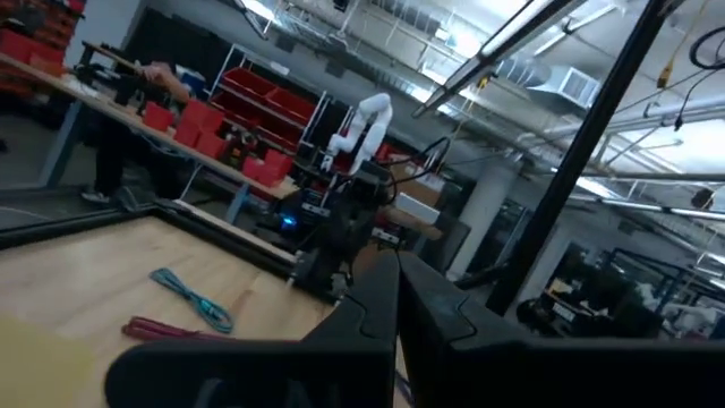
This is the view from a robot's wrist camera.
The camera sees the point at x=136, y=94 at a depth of 2.45 m.
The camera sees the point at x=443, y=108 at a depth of 4.92 m.
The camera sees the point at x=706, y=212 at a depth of 4.22 m.
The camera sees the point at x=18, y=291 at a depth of 0.38 m.
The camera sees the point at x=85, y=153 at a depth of 3.45 m.
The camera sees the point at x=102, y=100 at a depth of 2.25 m.
